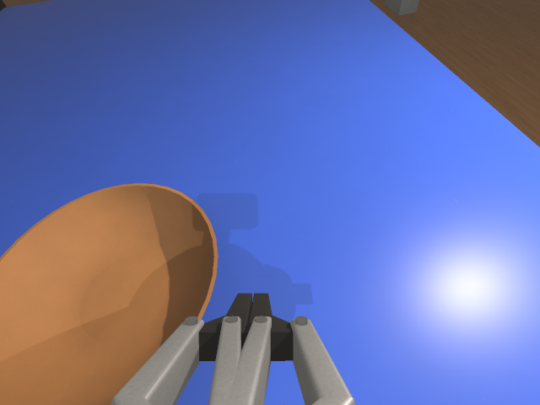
What is the true 3D distance from the spot at pixel x=72, y=281 to the bowl located at x=100, y=292? Roughly is fine. Reply in plain English.
roughly 31 mm
Need the closer of the spot at pixel x=85, y=352 and the spot at pixel x=202, y=64 to the camera. Reply in plain English.
Should be the spot at pixel x=85, y=352.
What's the depth to the spot at pixel x=113, y=201? Roughly is fine. Reply in plain English.
The camera is 274 mm from the spot at pixel x=113, y=201.
At what distance from the camera does the bowl located at x=100, y=292 appear? Roughly is fine. Reply in plain English.
I'd say 250 mm.
Where along the depth axis is the spot at pixel x=422, y=269, counting from the camera? Roughly is fine. Reply in plain English.
Its depth is about 241 mm.
Can you measure the spot at pixel x=202, y=64 to the spot at pixel x=13, y=278? Roughly is fine. Reply in plain English.
~424 mm
Can you tell how far the spot at pixel x=72, y=281 is from the camera? Roughly is fine. Reply in plain English.
Maybe 256 mm.
